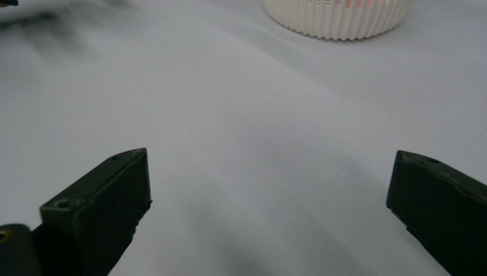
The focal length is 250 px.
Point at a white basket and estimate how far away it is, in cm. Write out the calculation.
Location: (330, 20)
Edges: (275, 20), (402, 20)
Span in the image = 402 - 275 = 127 px
Actual span ≈ 11.5 cm
Depth = focal length * actual span / span in the image = 250 * 11.5 / 127 = 22.6 cm
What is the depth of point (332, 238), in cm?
12.2
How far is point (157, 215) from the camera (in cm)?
13.8
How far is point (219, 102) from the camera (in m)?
0.19
